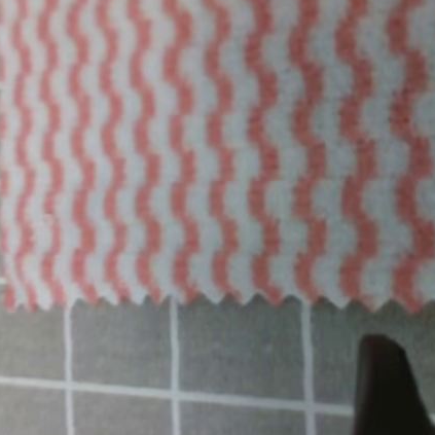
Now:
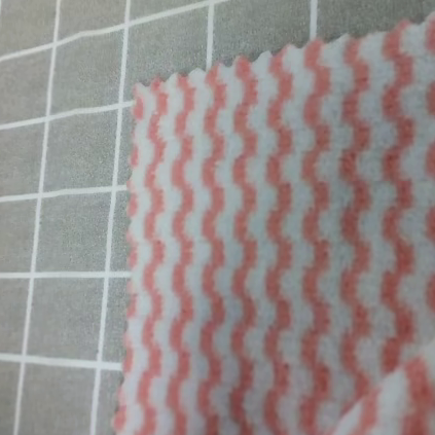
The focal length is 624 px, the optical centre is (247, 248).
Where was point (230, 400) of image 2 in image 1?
[99, 77]
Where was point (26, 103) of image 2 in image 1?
out of view
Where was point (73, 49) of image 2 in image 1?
out of view
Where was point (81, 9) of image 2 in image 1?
out of view
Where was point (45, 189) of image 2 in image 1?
out of view
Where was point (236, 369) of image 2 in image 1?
[101, 44]
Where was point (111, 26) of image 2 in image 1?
out of view
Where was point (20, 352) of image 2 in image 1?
out of view
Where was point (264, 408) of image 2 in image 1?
[131, 74]
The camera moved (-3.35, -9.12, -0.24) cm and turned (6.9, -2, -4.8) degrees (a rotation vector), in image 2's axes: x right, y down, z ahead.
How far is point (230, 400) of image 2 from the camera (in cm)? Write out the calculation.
Match in image 1: (99, 77)
Lens distortion: small
Corrected for the turn = (99, 77) rotated by (-6.9, 2, 4.8) degrees = (137, 146)
Shift in y = 146 - 400 = -254 px
Pixels from centre = 146 - 248 = -102 px
Depth = (focal length × move down - pixels from centre × move ahead) / shift = (624 × (-9.12) - (-102) × (-0.24)) / (-254) = (-5690.88 - 24.48) / (-254) = -5715.36 / (-254) = 22.5 cm
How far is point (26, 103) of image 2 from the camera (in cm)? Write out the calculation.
Match in image 1: out of view, so can't triangulate
Depth by eye ≈ 31.4 cm
